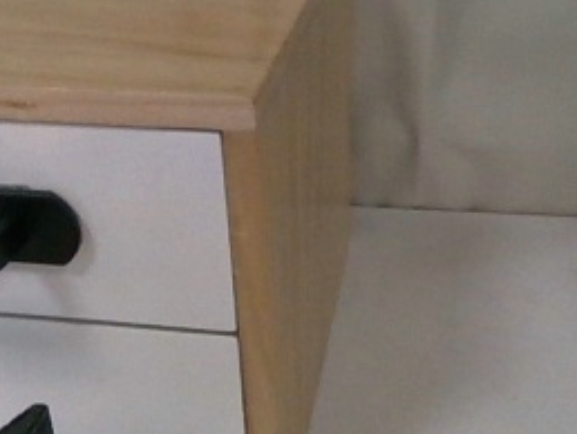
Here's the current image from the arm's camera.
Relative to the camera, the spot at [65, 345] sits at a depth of 34.2 centimeters.
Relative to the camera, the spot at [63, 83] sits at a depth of 29.4 centimeters.
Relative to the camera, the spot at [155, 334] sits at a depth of 33.1 centimeters.
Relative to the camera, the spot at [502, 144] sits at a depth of 58.6 centimeters.
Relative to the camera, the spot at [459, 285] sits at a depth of 54.8 centimeters.
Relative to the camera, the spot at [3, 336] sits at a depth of 34.6 centimeters.
